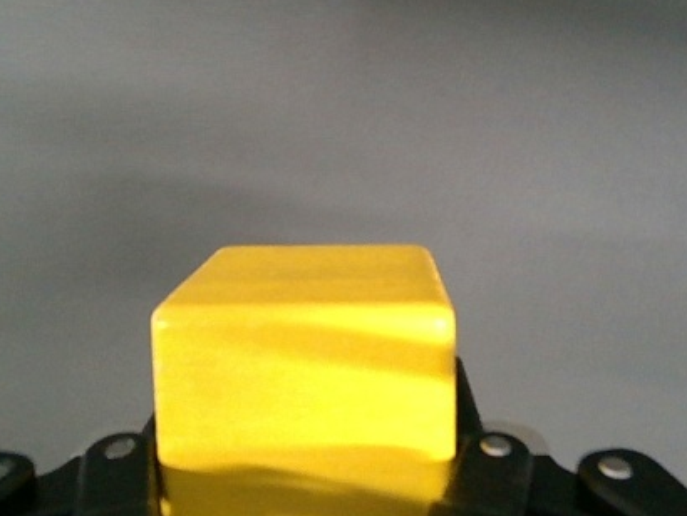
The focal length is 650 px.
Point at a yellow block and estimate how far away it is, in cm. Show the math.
Pixel: (305, 359)
Edges: (156, 407), (454, 407)
Size in pixels = 454 - 156 = 298 px
Physical size: about 4.8 cm
Depth = focal length * physical size / size in pixels = 650 * 4.8 / 298 = 10.5 cm
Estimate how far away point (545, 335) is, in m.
0.35
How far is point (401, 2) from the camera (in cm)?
31.7
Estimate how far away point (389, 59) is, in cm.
32.3
